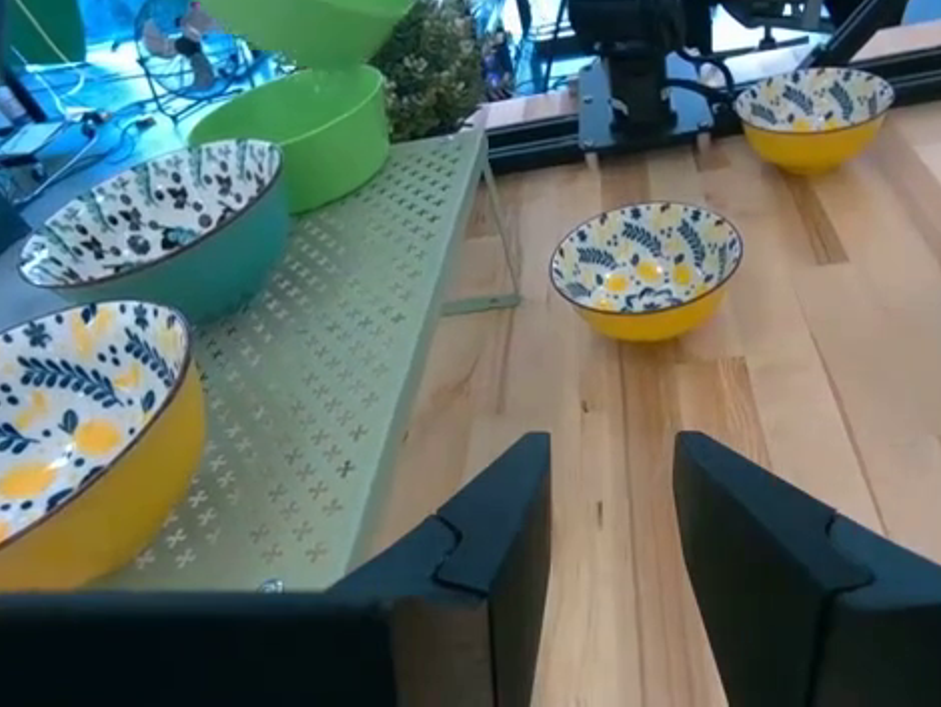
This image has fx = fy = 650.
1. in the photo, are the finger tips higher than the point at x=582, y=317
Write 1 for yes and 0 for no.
0
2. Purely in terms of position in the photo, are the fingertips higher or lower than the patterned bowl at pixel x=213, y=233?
lower
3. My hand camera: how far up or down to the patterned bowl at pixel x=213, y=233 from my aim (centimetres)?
1.2 cm up
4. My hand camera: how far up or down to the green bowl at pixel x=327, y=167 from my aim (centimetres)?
3.0 cm up
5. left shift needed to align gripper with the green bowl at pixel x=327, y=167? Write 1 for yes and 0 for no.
1
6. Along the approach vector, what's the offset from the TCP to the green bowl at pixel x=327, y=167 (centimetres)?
27.2 cm
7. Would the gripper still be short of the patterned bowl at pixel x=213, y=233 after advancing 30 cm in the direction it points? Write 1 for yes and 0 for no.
0
